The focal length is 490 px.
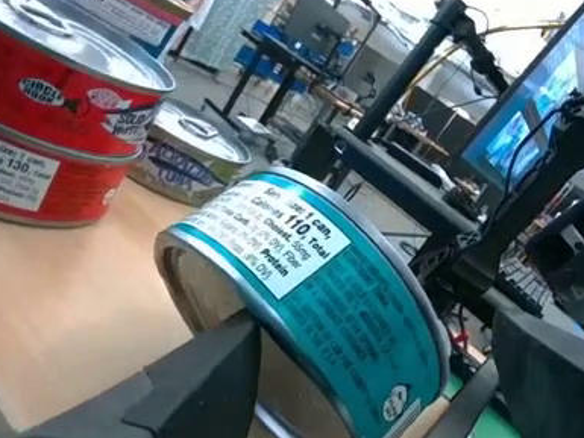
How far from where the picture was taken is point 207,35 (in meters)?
5.82

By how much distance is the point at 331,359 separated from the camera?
10.0 cm

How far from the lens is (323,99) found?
4.59 metres

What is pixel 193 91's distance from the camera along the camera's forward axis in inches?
204.18

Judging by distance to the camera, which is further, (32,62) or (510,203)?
(510,203)

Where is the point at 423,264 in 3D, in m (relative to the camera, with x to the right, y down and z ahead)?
(0.201, 0.069, 0.730)

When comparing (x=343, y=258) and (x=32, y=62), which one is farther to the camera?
(x=32, y=62)

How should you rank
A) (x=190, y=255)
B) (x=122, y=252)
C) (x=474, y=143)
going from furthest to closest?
(x=474, y=143) > (x=122, y=252) > (x=190, y=255)

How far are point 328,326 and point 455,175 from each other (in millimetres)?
1094

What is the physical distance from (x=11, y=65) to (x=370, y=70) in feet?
15.82

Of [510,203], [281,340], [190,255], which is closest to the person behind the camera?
[281,340]

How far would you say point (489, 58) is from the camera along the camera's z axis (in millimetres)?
1209

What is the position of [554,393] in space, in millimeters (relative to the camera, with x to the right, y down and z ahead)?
(43, 29, 76)

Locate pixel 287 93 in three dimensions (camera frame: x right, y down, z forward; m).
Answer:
(-0.033, -1.280, 5.111)

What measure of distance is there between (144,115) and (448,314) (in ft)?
2.11

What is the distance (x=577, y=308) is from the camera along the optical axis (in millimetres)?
254

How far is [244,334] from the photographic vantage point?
0.297 feet

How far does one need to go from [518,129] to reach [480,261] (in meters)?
0.56

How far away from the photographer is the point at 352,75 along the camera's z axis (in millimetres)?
4784

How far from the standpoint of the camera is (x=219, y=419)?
0.255 ft

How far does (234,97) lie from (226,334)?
5108mm

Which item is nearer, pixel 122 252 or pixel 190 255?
pixel 190 255
